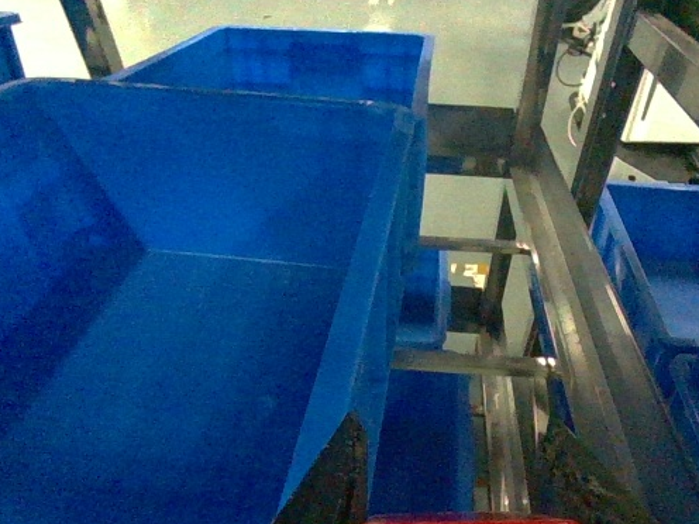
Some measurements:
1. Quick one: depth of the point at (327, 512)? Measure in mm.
That's 71 millimeters.
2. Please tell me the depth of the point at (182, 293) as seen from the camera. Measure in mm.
The point at (182, 293) sits about 524 millimeters away.
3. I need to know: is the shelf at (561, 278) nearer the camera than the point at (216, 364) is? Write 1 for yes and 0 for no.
0
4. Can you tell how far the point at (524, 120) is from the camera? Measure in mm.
Maybe 854 millimeters.
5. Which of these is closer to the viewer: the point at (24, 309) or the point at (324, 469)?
It's the point at (324, 469).
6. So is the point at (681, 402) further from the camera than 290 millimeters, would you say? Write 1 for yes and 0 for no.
1
